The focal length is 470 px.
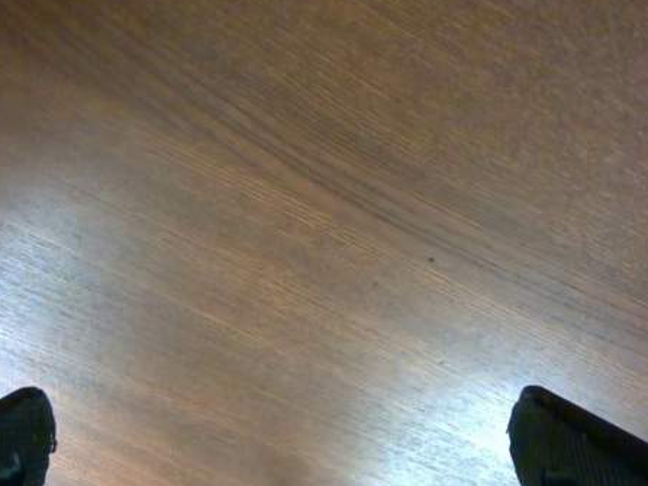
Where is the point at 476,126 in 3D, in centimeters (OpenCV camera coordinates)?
(8.0, -6.1, 25.4)

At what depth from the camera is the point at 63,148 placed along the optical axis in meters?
0.262

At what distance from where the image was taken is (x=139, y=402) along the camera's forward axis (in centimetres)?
32.2

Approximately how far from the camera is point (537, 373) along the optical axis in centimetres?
30.4

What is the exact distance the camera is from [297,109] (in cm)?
25.3

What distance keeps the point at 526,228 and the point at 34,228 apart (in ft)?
0.965

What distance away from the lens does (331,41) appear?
0.241 metres

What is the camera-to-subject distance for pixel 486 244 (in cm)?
27.6

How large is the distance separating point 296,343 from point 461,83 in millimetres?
179

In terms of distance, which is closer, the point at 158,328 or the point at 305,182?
the point at 305,182

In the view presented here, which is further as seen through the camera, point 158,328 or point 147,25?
point 158,328

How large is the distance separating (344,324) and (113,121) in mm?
181

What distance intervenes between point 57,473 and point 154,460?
8.4cm

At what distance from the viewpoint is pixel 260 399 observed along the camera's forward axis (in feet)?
1.042

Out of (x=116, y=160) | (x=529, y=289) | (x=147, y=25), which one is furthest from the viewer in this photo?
(x=529, y=289)

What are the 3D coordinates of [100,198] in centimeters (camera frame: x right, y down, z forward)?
(-13.4, -2.7, 27.2)

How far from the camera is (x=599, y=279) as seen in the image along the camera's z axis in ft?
0.924

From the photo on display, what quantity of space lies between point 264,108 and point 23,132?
143 millimetres

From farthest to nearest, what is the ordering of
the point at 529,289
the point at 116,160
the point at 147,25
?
the point at 529,289 → the point at 116,160 → the point at 147,25

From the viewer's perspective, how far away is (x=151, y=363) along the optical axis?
0.311m

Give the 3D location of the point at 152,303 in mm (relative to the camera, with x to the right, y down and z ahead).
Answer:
(-110, 39, 295)

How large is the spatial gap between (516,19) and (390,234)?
0.124 m

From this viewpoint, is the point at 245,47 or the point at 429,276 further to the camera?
the point at 429,276
